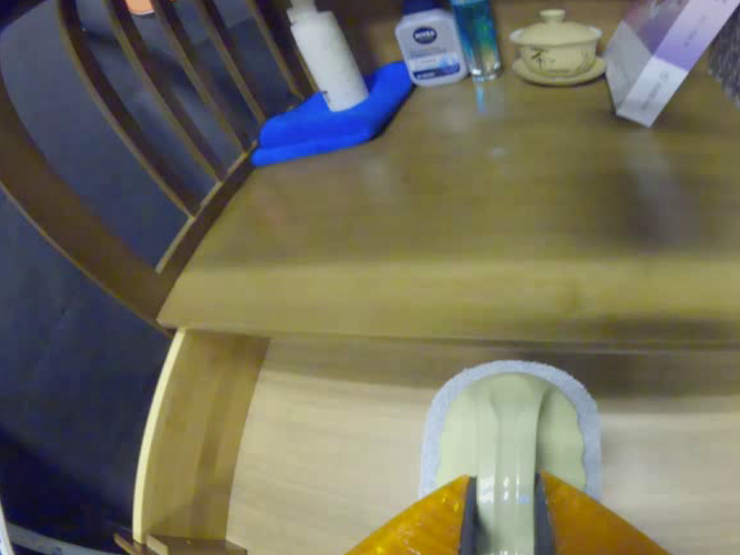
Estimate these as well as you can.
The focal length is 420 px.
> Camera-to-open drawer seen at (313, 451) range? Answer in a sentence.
In this image, the depth of the open drawer seen at (313, 451) is roughly 30.5 cm.
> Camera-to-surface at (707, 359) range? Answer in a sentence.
In this image, the depth of the surface at (707, 359) is roughly 21.5 cm.
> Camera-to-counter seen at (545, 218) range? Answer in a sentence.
In this image, the depth of the counter seen at (545, 218) is roughly 21.5 cm.
